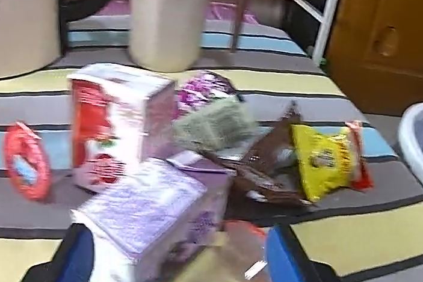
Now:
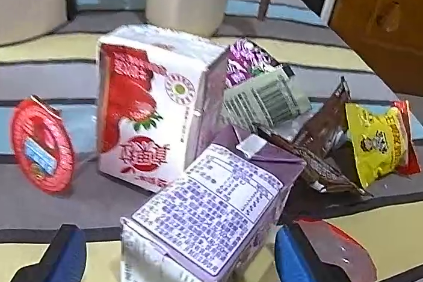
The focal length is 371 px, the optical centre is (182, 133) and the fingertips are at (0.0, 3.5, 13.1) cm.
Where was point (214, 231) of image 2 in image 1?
[140, 221]
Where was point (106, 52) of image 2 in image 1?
[73, 85]
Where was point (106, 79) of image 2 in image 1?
[75, 107]
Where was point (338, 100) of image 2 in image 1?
[287, 122]
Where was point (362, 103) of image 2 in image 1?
[312, 125]
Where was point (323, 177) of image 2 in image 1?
[263, 188]
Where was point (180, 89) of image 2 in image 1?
[129, 115]
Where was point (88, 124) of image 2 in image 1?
[66, 145]
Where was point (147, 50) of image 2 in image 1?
[102, 83]
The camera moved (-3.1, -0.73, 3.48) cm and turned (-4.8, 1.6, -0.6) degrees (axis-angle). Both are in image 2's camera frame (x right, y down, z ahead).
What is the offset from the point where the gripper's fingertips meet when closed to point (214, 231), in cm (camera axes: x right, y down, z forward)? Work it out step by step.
Match in image 1: (140, 221)
Lens distortion: small
Corrected for the turn = (140, 221) rotated by (4.8, -1.6, 0.6) degrees = (129, 188)
Shift in x = 129 - 214 = -85 px
Pixels from centre = 129 - 182 = -53 px
Depth = (focal length * move right - pixels from centre * move ahead) / shift = (371 * (-3.1) - (-53) * 3.48) / (-85) = (-1150.1 - (-184.44)) / (-85) = -965.66 / (-85) = 11.4 cm
Right of the camera = (x - centre x) * depth / focal length = (214 - 182) * 11.4 / 371 = 1.0 cm
Down from the camera = (y - centre y) * depth / focal length = (231 - 133) * 11.4 / 371 = 3.0 cm
From the fingertips = (right, down, depth) - fingertips = (1.0, 3.0, 11.4) - (0.0, 3.5, 13.1) = (1.0, -0.5, -1.7) cm
Between the fingers? yes
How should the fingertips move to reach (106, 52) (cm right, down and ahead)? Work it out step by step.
Match in image 1: (73, 85)
Lens distortion: small
Corrected for the turn = (73, 85) rotated by (4.8, -1.6, 0.6) degrees = (61, 51)
Shift in x = 61 - 106 = -45 px
Pixels from centre = 61 - 182 = -121 px
Depth = (focal length * move right - pixels from centre * move ahead) / shift = (371 * (-3.1) - (-121) * 3.48) / (-45) = (-1150.1 - (-421.08)) / (-45) = -729.02 / (-45) = 16.2 cm
Right of the camera ~ -3.5 cm
Down from the camera ~ -3.7 cm
From the fingertips = (right, down, depth) - fingertips = (-3.5, -3.7, 16.2) - (0.0, 3.5, 13.1) = (-3.5, -7.2, 3.1) cm
Between the fingers? no
